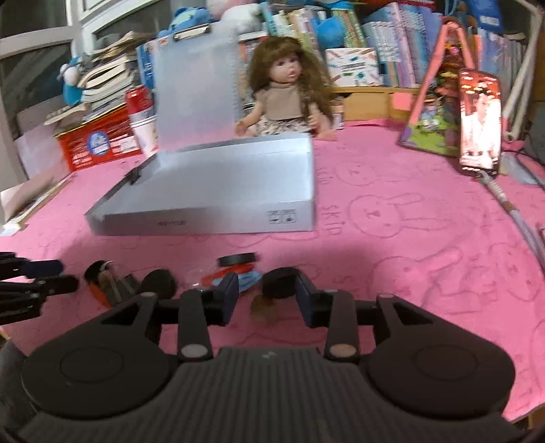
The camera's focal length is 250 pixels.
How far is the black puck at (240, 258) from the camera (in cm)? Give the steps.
Actual size: about 3.5 cm
Edge pixels: (217, 262), (256, 256)
Size in pixels = sqrt((256 - 217)^2 + (262 - 256)^2) = 39 px
Distance from the camera = focal length * actual size / size in pixels = 250 * 3.5 / 39 = 22.4 cm
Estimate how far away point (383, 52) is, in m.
0.464
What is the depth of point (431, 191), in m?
0.279
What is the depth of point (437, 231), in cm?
21.8
